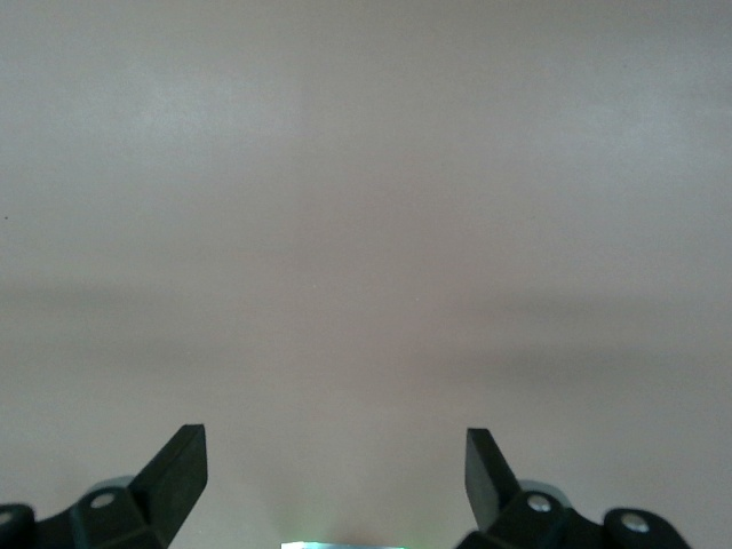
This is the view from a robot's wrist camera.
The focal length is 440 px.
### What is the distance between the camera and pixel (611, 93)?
Approximately 517 mm.

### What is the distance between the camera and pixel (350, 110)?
Approximately 530 mm.

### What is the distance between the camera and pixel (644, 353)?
Approximately 578 mm.

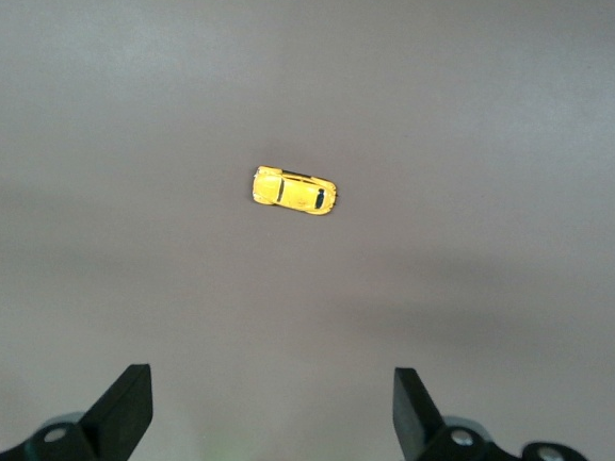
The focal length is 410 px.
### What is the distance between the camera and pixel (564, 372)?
Approximately 596 mm.

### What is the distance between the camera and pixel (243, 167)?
Approximately 540 mm.

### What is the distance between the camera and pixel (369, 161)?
Approximately 536 mm.

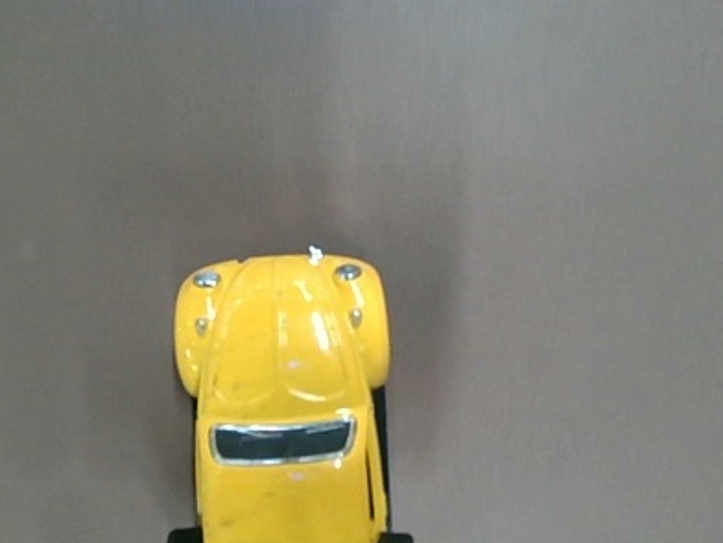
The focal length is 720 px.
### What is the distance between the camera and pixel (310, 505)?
Approximately 135 mm.

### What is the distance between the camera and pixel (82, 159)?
Approximately 169 mm.

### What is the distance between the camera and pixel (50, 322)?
Approximately 170 mm.

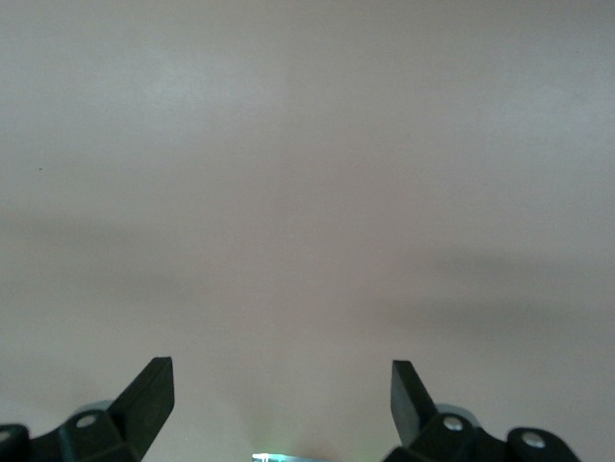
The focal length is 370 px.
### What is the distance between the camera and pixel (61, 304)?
Approximately 622 mm.

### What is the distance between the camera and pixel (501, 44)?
Approximately 486 mm.

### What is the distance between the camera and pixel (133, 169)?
Approximately 564 mm.

